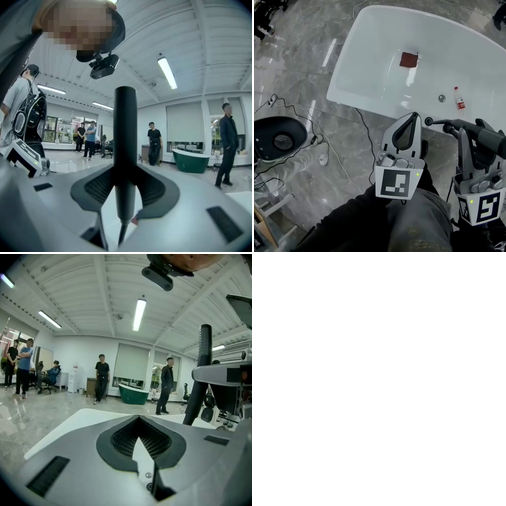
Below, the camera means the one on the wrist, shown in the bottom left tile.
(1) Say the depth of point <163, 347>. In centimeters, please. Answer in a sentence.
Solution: The depth of point <163, 347> is 305 centimeters.
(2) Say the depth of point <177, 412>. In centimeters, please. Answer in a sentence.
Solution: The depth of point <177, 412> is 211 centimeters.
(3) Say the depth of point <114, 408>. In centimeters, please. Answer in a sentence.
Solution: The depth of point <114, 408> is 217 centimeters.
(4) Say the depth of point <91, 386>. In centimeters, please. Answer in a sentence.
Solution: The depth of point <91, 386> is 270 centimeters.
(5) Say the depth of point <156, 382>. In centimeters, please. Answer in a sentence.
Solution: The depth of point <156, 382> is 337 centimeters.
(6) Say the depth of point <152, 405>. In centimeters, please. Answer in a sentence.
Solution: The depth of point <152, 405> is 272 centimeters.
